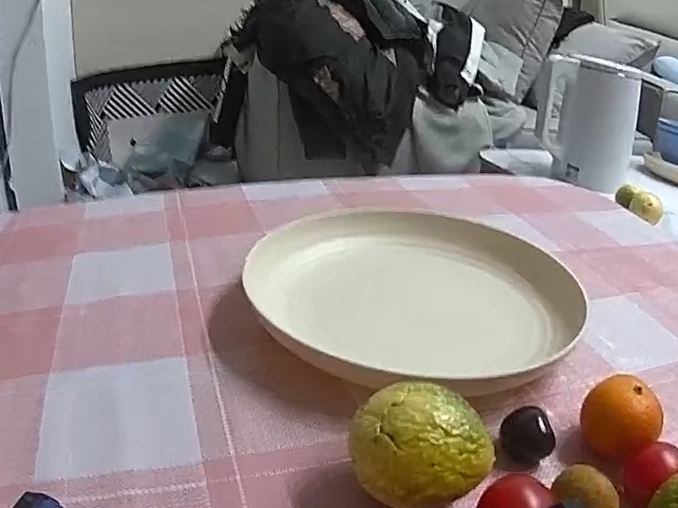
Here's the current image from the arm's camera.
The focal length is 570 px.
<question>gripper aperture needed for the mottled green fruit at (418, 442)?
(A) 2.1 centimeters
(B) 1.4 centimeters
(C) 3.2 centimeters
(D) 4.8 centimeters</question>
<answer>(D) 4.8 centimeters</answer>
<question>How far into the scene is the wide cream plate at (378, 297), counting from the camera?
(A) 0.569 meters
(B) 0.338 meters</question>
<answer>(B) 0.338 meters</answer>
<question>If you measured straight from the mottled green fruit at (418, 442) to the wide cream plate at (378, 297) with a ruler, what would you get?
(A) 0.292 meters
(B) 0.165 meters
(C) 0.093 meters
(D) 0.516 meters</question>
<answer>(B) 0.165 meters</answer>
